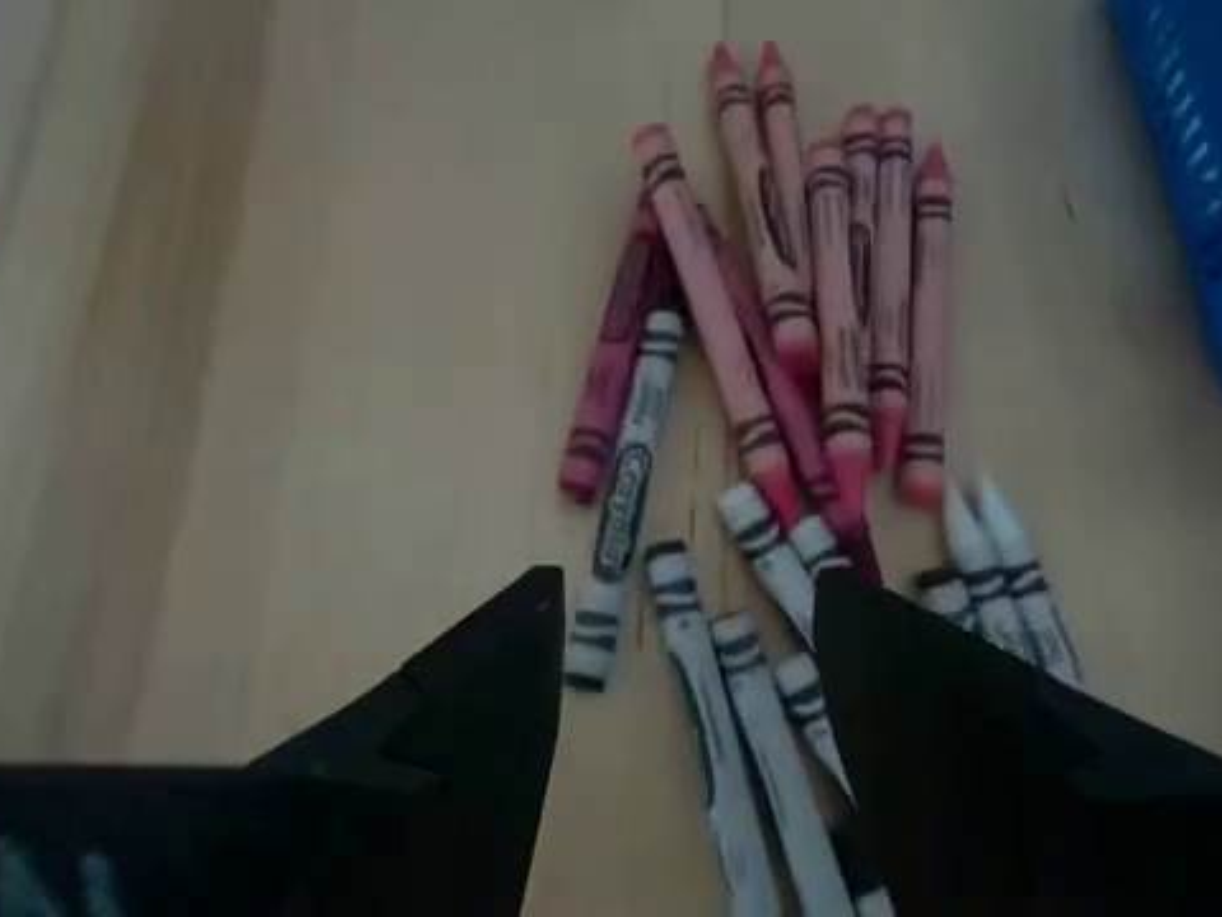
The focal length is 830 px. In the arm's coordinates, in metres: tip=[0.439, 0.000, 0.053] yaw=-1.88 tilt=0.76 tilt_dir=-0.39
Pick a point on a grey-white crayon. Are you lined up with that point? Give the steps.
Grey-white crayon: at (602, 607)
Where the gripper would land if it went straight down: (655, 675)
Gap right in the picture ≈ -0.010 m
Gap up in the picture ≈ 0.012 m
Picture right, in the arm's axes = (cos(yaw), sin(yaw)) = (cos(-1.88), sin(-1.88)) = (-0.304, -0.953)
Picture up, in the arm's axes = (-sin(yaw), cos(yaw)) = (0.953, -0.304)
Move = gap right · picture right + gap up · picture up = -0.010 · (-0.304, -0.953) + 0.012 · (0.953, -0.304) = (0.014, 0.006) m
New position = tip + move = (0.439, 0.000) + (0.014, 0.006) = (0.453, 0.006) m
Length of the move = √(0.014² + 0.006²) = 0.015 m
Lined up (within 0.02 m)? 0.015 < 0.02, so yes
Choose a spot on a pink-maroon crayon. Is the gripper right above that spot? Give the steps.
Pink-maroon crayon: at (647, 266)
Where the gripper would land if it went straight down: (655, 675)
Gap right in the picture ≈ -0.001 m
Gap up in the picture ≈ 0.086 m
Picture right, in the arm's axes = (cos(yaw), sin(yaw)) = (cos(-1.88), sin(-1.88)) = (-0.304, -0.953)
Picture up, in the arm's axes = (-sin(yaw), cos(yaw)) = (0.953, -0.304)
Move = gap right · picture right + gap up · picture up = -0.001 · (-0.304, -0.953) + 0.086 · (0.953, -0.304) = (0.082, -0.025) m
New position = tip + move = (0.439, 0.000) + (0.082, -0.025) = (0.521, -0.025) m
Length of the move = √(0.082² + (-0.025)²) = 0.086 m
Lined up (within 0.02 m)? 0.086 ≥ 0.02, so no
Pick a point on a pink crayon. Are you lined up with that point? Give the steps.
Pink crayon: at (759, 447)
Where the gripper would land if it went straight down: (655, 675)
Gap right in the picture ≈ 0.021 m
Gap up in the picture ≈ 0.045 m
Picture right, in the arm's axes = (cos(yaw), sin(yaw)) = (cos(-1.88), sin(-1.88)) = (-0.304, -0.953)
Picture up, in the arm's axes = (-sin(yaw), cos(yaw)) = (0.953, -0.304)
Move = gap right · picture right + gap up · picture up = 0.021 · (-0.304, -0.953) + 0.045 · (0.953, -0.304) = (0.037, -0.034) m
New position = tip + move = (0.439, 0.000) + (0.037, -0.034) = (0.476, -0.034) m
Length of the move = √(0.037² + (-0.034)²) = 0.050 m
Lined up (within 0.02 m)? 0.050 ≥ 0.02, so no
